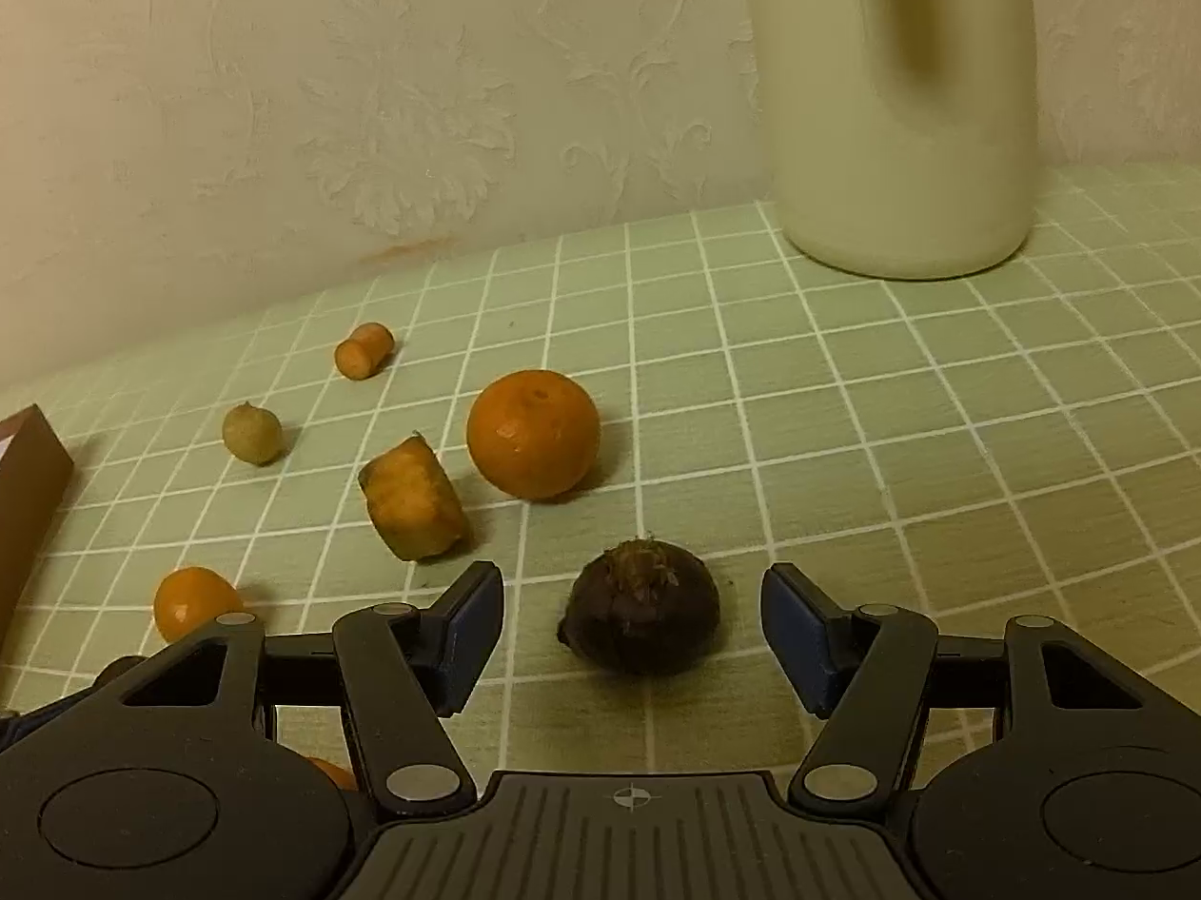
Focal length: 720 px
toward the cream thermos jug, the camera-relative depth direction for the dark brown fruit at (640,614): farther
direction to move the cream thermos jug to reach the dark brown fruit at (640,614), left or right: left
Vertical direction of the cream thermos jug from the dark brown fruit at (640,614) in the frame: up
